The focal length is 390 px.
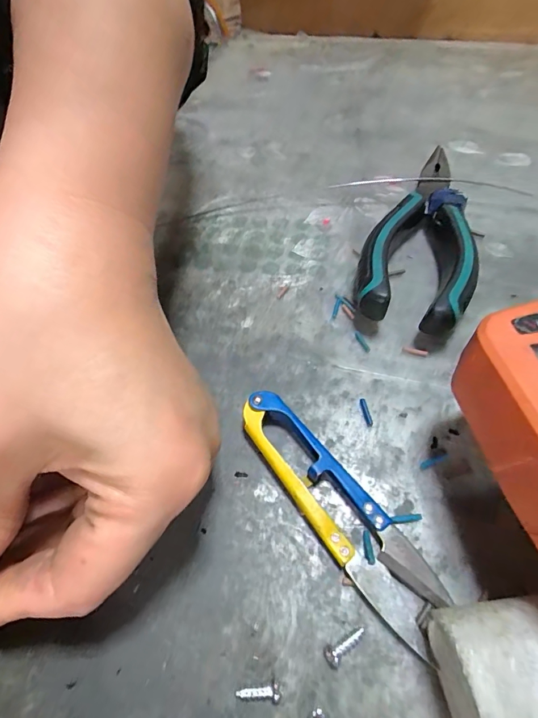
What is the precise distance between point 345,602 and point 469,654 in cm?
3.9

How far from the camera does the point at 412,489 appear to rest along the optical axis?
147 millimetres

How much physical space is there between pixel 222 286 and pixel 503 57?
37.2 cm

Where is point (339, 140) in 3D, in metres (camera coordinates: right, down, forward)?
(0.052, -0.163, 0.294)

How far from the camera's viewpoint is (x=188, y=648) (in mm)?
124

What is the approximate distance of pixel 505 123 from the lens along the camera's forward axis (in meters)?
0.293

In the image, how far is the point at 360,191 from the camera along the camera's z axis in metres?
0.250

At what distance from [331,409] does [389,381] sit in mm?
30

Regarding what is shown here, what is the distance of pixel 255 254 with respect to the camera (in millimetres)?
226

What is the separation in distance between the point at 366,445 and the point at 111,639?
0.110 metres

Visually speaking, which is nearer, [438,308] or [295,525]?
[295,525]

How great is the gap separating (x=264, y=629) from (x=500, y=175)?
28.6 cm

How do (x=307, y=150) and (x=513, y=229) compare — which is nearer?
(x=513, y=229)

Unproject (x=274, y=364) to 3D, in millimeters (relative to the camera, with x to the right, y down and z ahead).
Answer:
(3, 3, 184)

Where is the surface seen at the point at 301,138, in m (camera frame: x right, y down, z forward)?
(0.025, -0.169, 0.303)

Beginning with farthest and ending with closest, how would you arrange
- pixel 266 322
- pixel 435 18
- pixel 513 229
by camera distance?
pixel 435 18, pixel 513 229, pixel 266 322

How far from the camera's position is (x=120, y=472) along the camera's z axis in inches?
3.76

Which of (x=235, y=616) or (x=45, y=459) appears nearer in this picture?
(x=45, y=459)

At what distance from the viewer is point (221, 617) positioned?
0.421 ft

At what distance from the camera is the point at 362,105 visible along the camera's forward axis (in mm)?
317

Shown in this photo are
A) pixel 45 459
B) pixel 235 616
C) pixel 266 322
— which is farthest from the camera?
pixel 266 322

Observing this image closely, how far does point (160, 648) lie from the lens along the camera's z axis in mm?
125

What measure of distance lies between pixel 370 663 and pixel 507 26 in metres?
0.523
